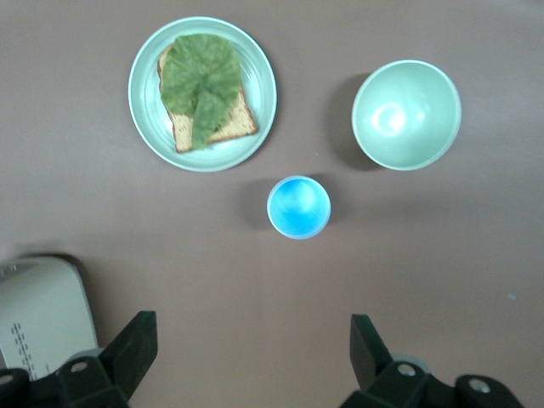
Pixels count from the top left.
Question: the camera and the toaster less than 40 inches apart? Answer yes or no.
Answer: yes

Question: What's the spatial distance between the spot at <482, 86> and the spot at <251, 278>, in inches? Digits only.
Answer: 17.0

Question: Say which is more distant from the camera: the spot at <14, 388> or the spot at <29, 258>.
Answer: spot at <29, 258>

